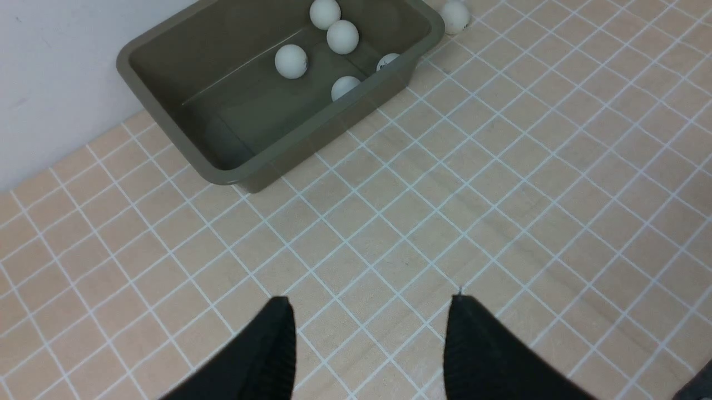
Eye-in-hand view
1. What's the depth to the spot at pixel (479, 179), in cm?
Close to 55.0cm.
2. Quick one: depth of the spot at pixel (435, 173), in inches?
Its depth is about 21.9in.
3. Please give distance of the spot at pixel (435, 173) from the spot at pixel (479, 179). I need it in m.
The distance is about 0.049m.
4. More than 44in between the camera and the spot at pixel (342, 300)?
no
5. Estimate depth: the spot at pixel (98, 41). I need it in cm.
I'd estimate 53.6cm.
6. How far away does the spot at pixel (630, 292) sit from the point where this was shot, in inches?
Around 19.0in.
